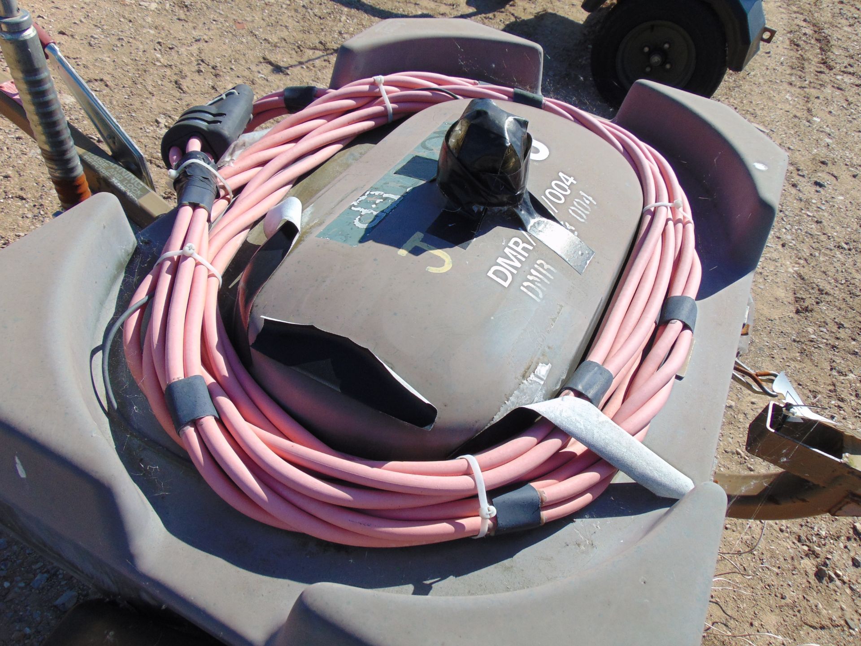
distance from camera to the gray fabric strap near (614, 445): 109 cm.
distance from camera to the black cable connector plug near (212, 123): 146 cm.
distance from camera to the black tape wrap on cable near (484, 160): 116 cm.
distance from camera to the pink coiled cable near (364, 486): 106 cm.
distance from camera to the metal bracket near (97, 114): 149 cm.
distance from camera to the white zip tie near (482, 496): 104 cm.
